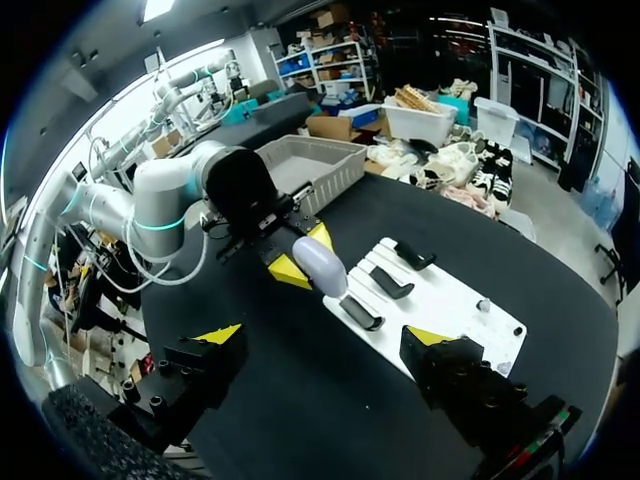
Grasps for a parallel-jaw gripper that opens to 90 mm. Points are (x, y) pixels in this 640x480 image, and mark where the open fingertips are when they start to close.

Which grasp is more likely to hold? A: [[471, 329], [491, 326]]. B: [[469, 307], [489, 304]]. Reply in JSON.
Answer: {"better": "B", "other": "misses"}

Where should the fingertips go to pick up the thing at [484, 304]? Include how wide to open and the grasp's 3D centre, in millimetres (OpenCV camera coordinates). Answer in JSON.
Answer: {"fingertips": [[466, 305], [493, 314]], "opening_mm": 48, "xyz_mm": [220, 84, 230]}

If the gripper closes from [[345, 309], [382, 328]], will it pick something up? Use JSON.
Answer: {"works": false, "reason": "too_narrow"}

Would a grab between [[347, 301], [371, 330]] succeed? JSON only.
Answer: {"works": false, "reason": "finger_hits_object"}

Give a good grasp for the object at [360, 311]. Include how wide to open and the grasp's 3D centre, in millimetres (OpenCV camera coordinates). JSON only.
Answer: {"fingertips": [[351, 329], [372, 307]], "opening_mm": 42, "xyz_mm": [52, 92, 275]}

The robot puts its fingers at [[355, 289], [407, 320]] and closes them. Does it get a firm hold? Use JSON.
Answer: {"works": false, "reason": "misses"}

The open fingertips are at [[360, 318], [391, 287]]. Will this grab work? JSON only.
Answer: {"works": false, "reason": "finger_hits_object"}

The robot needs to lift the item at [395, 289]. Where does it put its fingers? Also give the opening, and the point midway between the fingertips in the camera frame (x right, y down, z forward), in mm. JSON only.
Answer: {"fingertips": [[381, 299], [398, 278]], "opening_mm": 41, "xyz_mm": [95, 54, 292]}

